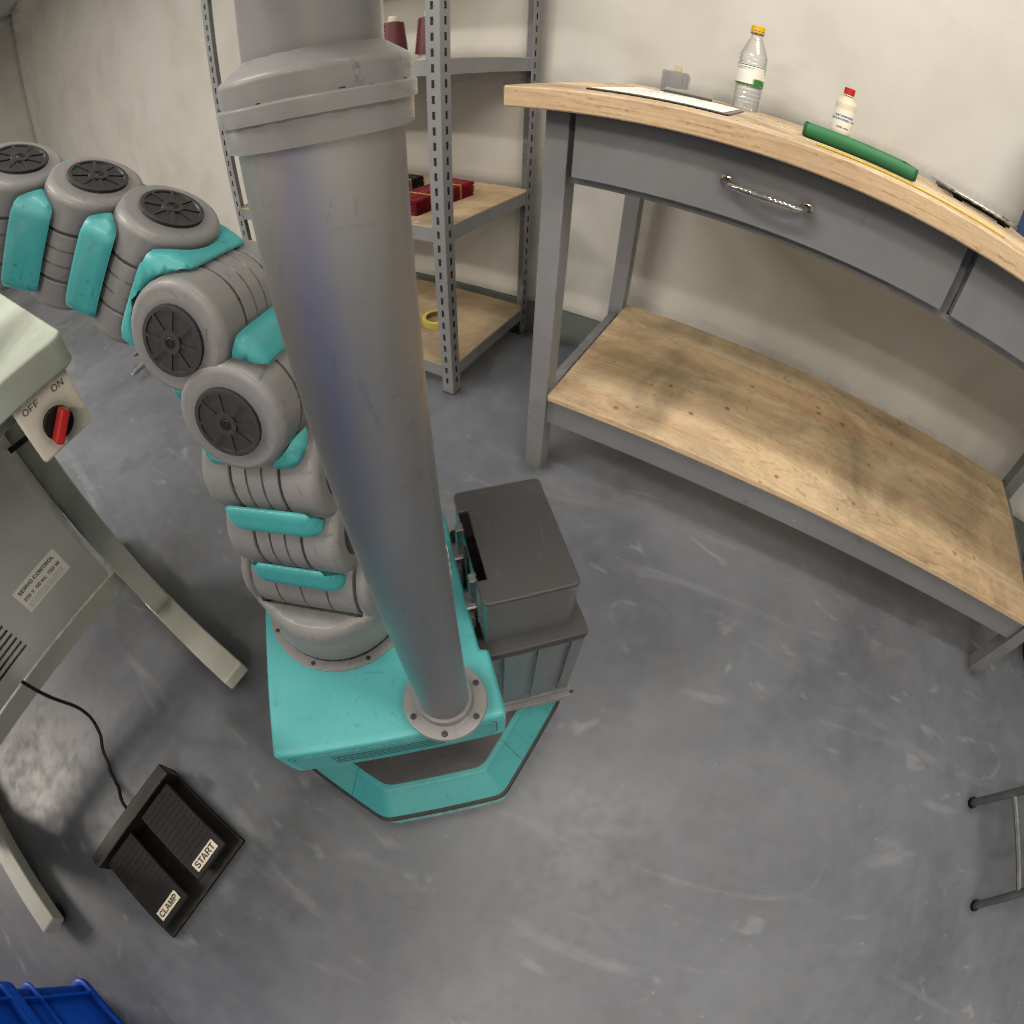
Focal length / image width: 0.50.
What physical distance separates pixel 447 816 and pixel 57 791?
90.9 cm

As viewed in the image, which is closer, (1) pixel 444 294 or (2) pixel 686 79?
(2) pixel 686 79

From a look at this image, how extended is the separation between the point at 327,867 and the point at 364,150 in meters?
0.98

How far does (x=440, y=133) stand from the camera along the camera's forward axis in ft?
2.92

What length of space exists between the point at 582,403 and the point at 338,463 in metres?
0.96

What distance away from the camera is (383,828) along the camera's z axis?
30.01 inches

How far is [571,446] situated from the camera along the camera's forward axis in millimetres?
1366

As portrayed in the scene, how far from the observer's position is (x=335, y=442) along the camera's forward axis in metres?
0.19

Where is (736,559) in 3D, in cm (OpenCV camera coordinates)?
(54.2, 11.5, 114.5)

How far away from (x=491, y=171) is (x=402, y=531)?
1554 mm

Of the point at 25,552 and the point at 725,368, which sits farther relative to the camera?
the point at 725,368

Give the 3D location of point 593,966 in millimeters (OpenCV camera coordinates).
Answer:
(138, 768, 610)

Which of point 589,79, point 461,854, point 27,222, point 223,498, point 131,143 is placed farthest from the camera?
point 131,143

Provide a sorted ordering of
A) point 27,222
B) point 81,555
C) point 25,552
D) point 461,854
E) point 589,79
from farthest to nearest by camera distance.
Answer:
point 589,79
point 461,854
point 81,555
point 25,552
point 27,222

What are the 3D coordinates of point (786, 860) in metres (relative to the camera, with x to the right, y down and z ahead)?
(0.521, 0.661, 0.708)

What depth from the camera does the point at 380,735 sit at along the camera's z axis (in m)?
0.49

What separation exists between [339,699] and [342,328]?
1.527 ft

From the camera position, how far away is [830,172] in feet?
1.55

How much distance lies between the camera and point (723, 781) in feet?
2.69

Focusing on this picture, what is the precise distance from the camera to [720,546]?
1.17 meters

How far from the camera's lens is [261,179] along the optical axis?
0.11 meters

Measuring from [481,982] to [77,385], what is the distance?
8.131 feet

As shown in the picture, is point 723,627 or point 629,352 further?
point 629,352
